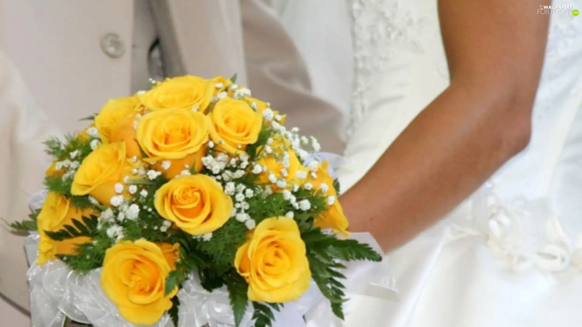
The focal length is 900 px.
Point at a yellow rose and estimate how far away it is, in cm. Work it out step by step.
Pixel: (275, 262)
Opposite edges: (273, 217), (275, 302)
Span in the image = sqrt((275 - 273)^2 + (302 - 217)^2) = 85 px
Actual span ≈ 7.0 cm
Depth = focal length * actual span / span in the image = 900 * 7.0 / 85 = 74.1 cm
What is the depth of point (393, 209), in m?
0.922
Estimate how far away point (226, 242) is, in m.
0.741
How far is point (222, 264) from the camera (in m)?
0.746
